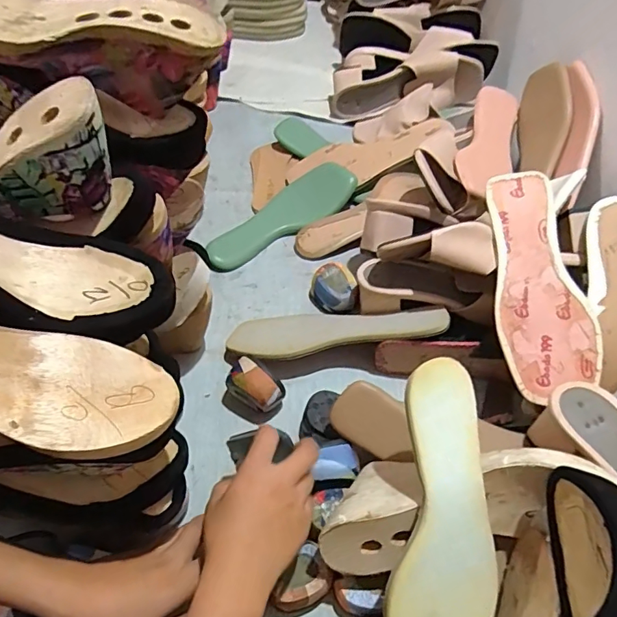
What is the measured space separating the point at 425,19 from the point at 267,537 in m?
0.880

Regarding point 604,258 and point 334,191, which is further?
point 334,191

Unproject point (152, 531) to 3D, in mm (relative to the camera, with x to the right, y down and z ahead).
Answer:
(-146, 209, 422)

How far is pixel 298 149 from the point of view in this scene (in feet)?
2.573

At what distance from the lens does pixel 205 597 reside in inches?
11.83

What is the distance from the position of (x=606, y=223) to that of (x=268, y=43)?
72.1 cm

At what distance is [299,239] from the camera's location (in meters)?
0.672

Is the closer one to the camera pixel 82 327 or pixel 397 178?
pixel 82 327

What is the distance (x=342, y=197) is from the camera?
701mm

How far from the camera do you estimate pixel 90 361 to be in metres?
0.305

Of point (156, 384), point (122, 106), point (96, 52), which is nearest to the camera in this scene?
point (156, 384)

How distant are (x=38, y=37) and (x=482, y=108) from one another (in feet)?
1.823

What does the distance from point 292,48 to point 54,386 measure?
86.4cm

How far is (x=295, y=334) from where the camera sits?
0.565 metres

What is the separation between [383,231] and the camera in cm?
58.5

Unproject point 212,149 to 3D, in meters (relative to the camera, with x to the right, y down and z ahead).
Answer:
(-0.158, -0.249, 0.796)

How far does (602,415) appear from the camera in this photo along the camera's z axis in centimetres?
42.2

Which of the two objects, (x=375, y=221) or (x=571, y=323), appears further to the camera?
(x=375, y=221)

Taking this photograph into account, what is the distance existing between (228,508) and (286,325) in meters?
0.278

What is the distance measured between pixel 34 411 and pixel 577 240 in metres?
0.516

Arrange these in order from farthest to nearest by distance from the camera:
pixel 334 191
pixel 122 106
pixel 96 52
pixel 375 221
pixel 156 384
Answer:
1. pixel 334 191
2. pixel 375 221
3. pixel 122 106
4. pixel 96 52
5. pixel 156 384

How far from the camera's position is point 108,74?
423 mm

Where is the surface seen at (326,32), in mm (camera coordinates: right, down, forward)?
(26, -519, 1000)
